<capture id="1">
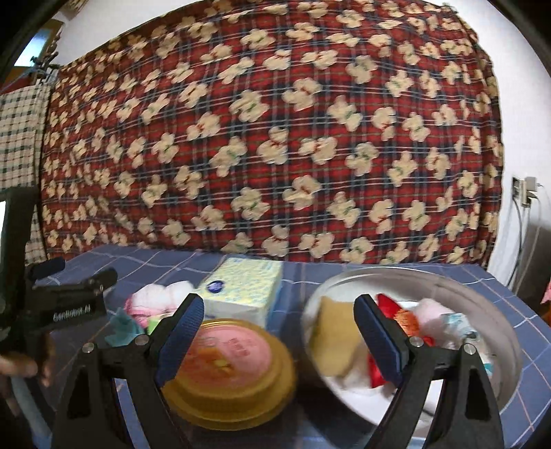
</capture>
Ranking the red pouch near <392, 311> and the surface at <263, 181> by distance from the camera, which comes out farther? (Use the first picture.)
surface at <263, 181>
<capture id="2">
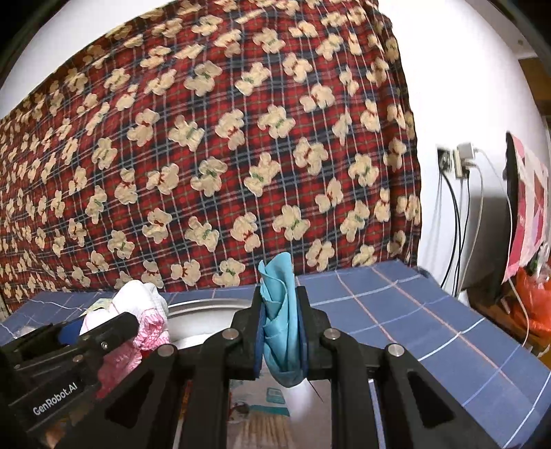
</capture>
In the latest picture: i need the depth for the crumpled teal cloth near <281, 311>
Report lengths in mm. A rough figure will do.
92
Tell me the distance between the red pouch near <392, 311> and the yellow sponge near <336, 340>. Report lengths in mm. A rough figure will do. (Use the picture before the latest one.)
58
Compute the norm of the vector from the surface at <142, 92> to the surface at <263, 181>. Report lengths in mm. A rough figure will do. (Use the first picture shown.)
427
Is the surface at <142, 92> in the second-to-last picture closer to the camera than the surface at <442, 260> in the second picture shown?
Yes.
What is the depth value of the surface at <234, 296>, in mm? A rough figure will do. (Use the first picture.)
234
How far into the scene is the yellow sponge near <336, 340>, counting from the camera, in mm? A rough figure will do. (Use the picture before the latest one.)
158
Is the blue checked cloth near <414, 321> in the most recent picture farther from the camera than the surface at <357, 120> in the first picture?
No.
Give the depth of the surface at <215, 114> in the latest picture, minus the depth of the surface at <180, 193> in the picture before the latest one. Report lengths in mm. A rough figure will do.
-83
